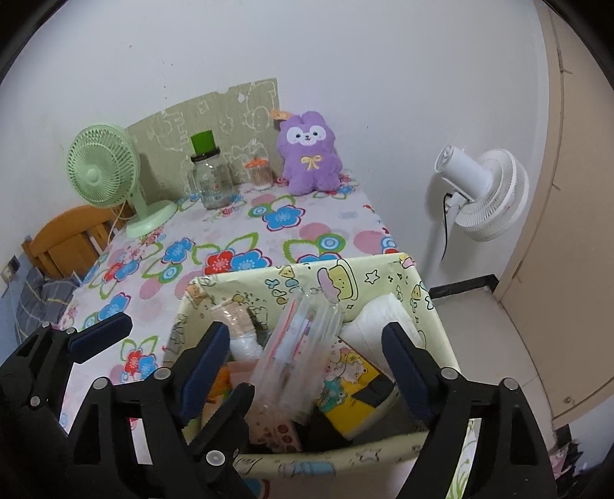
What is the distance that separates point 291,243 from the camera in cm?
38.4

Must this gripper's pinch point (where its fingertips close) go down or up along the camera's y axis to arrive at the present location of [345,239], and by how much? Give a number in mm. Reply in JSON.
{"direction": "up", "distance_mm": 75}

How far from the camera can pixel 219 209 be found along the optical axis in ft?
1.733

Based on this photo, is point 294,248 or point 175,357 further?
point 294,248

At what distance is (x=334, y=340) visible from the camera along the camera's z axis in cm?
17.2

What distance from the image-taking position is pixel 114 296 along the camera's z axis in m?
0.340

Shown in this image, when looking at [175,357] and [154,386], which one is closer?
[154,386]

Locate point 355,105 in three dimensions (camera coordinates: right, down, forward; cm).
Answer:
(13.2, -41.3, 51.2)

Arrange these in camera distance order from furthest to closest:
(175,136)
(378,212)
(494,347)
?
(494,347) > (378,212) > (175,136)

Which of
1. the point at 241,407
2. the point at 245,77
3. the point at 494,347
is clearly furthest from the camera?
the point at 494,347

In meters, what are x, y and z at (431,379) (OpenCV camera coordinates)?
(0.045, 0.041, 0.068)

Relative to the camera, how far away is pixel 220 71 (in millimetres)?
420

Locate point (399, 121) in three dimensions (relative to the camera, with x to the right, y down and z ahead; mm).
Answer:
(265, -398, 538)

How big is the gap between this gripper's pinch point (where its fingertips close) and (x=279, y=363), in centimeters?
3.9

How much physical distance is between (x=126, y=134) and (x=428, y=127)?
0.782 metres

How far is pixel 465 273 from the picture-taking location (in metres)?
1.006

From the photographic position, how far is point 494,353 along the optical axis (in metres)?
0.806

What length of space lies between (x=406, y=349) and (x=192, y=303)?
16.8 centimetres

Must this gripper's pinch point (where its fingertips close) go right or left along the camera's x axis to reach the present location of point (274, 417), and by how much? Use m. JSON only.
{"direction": "left", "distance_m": 0.024}

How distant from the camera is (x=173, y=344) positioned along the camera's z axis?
0.483ft

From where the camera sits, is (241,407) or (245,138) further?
(245,138)

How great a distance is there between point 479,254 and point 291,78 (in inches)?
42.35

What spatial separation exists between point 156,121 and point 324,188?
0.513 meters

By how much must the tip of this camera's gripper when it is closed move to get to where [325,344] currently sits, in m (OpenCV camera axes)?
(0.013, 0.022, 0.034)

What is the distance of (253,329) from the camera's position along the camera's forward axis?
0.659 feet

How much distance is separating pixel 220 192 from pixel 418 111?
0.582 m

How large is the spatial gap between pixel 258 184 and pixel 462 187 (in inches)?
21.11
